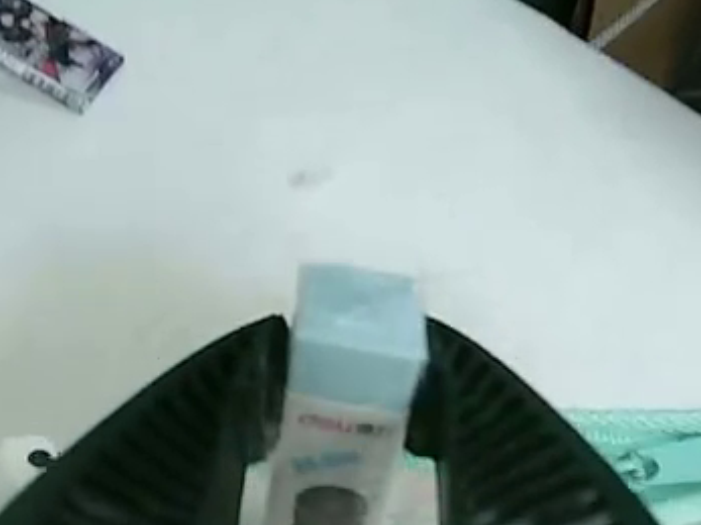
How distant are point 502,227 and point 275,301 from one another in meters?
0.12

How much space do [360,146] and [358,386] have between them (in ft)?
1.19

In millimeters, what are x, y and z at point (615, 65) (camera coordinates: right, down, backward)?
(156, -116, -527)

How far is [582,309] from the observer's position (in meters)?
0.43

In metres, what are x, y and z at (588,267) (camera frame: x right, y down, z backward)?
(0.117, 0.002, -0.445)

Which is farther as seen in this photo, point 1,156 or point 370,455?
point 1,156

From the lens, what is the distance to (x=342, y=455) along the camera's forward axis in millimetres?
141

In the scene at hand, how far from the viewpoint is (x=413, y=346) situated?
130mm

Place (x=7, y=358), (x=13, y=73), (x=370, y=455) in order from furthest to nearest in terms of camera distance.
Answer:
1. (x=13, y=73)
2. (x=7, y=358)
3. (x=370, y=455)

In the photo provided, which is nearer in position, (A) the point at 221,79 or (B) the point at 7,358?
(B) the point at 7,358

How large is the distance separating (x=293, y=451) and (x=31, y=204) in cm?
35.1

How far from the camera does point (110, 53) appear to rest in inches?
20.05

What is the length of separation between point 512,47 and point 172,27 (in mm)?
202

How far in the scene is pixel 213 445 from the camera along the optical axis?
10.7 centimetres

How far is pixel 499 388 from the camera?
0.399ft

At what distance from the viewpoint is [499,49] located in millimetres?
532

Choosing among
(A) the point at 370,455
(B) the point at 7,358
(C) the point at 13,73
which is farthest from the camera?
(C) the point at 13,73

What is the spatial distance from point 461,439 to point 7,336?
13.41 inches

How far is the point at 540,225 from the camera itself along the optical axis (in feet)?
1.51

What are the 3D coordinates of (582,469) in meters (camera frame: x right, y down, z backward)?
(0.026, 0.023, -0.104)

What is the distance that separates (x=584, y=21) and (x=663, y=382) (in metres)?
0.81

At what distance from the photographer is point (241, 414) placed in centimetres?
11.8
